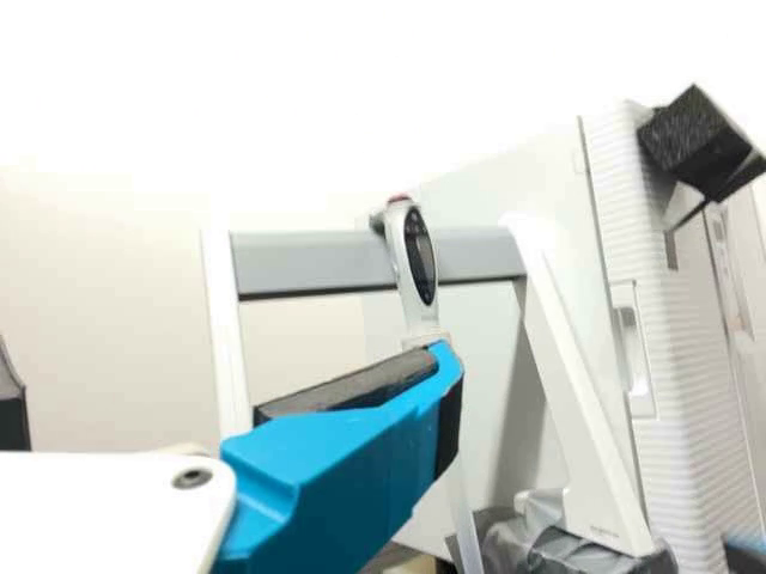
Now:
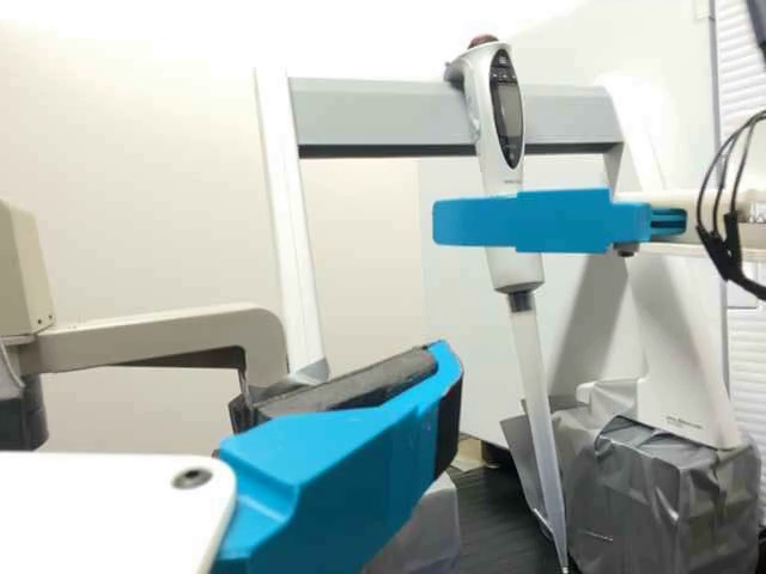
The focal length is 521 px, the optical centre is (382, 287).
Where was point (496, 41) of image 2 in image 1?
[408, 200]
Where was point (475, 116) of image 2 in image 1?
[395, 262]
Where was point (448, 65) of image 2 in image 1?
[371, 217]
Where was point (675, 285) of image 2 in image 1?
[582, 400]
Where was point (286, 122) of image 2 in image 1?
[227, 269]
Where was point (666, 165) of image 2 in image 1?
[566, 291]
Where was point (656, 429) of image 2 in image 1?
[583, 539]
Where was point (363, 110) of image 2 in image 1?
[297, 259]
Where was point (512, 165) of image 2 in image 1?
[428, 303]
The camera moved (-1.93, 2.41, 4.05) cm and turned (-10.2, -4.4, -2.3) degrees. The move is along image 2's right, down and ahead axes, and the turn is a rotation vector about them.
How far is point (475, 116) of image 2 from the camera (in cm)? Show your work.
Same point in image 1: (395, 262)
Lens distortion: small
Without the rotation = (395, 262) rotated by (10.2, 4.4, 2.3) degrees = (439, 168)
Parallax in y = 168 - 116 = 52 px
Pixels from centre = 168 - 287 = -119 px
Depth = (focal length * move down - pixels from centre * move ahead) / parallax = (521 * 2.41 - (-119) * 4.05) / 52 = (1255.61 - (-481.95)) / 52 = 1737.56 / 52 = 33.4 cm
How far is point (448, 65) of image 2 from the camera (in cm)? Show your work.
Same point in image 1: (371, 217)
Lens distortion: small
Without the rotation = (371, 217) rotated by (10.2, 4.4, 2.3) degrees = (416, 119)
Parallax in y = 119 - 65 = 54 px
Pixels from centre = 119 - 287 = -168 px
Depth = (focal length * move down - pixels from centre * move ahead) / parallax = (521 * 2.41 - (-168) * 4.05) / 54 = (1255.61 - (-680.4)) / 54 = 1936.01 / 54 = 35.9 cm
